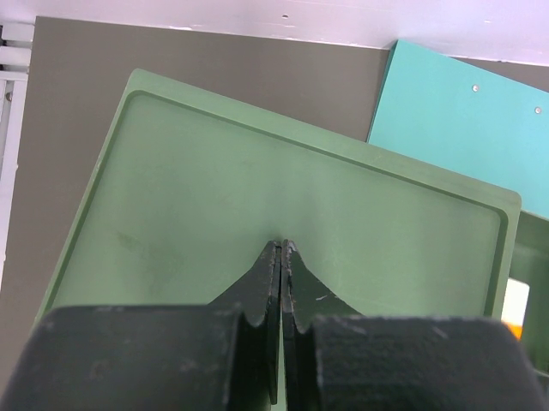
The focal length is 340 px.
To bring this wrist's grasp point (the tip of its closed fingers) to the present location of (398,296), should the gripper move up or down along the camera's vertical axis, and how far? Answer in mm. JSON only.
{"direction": "down", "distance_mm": 22}

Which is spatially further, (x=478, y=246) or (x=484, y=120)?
(x=484, y=120)

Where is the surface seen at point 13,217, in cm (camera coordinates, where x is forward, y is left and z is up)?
(33.8, 27.1, -1.1)

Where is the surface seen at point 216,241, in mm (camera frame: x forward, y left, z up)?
(146, 27, -15)

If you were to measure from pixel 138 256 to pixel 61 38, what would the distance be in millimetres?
353

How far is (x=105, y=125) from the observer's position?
14.17 inches

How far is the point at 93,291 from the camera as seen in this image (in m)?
0.139

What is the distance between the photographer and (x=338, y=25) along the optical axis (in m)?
0.370

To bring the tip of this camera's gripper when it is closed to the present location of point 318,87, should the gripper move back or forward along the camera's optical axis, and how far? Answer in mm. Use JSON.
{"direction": "forward", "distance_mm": 243}

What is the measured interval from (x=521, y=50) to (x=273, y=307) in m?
0.487

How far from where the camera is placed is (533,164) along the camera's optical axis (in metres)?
0.409

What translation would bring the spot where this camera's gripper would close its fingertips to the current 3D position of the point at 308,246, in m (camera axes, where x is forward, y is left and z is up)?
(0.001, -0.012, 0.001)

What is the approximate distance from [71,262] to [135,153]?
53 mm

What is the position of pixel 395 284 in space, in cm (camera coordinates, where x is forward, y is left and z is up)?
(15.3, -5.3, -3.6)

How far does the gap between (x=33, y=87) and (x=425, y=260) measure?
417 mm

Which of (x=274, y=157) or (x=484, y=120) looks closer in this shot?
(x=274, y=157)

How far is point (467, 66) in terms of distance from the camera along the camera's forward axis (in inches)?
16.12

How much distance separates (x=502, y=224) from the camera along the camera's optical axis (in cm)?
16.2

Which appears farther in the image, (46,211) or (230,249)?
(46,211)

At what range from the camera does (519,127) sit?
41.1cm

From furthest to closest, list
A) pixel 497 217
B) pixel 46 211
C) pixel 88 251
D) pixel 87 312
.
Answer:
pixel 46 211
pixel 497 217
pixel 88 251
pixel 87 312

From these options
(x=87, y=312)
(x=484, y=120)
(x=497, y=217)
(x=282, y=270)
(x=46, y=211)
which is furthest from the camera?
(x=484, y=120)

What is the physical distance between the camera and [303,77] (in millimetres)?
392

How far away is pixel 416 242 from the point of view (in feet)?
0.512

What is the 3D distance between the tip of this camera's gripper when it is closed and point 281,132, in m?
0.052

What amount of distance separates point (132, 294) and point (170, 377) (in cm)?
12.3

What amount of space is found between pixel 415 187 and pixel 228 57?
0.304 m
